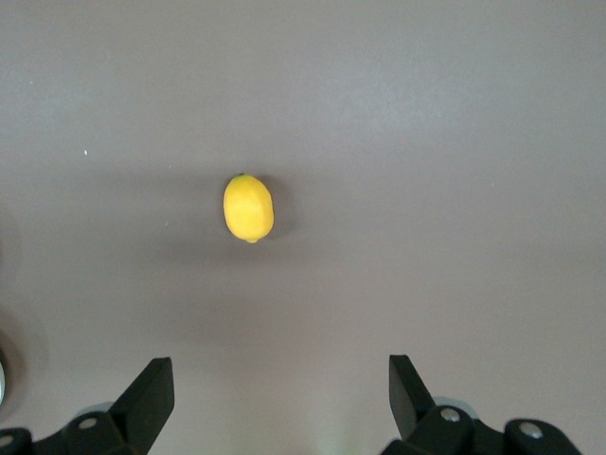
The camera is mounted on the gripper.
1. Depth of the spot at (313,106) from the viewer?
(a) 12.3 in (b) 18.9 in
(b)
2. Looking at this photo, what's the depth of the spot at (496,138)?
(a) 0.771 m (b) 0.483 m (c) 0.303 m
(b)
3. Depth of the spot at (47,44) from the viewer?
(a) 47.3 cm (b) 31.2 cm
(a)
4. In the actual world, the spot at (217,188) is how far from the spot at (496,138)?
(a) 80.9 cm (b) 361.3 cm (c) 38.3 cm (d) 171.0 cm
(c)
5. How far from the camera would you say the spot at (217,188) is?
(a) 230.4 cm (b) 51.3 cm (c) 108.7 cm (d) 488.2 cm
(b)
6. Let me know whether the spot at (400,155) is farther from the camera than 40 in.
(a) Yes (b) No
(b)
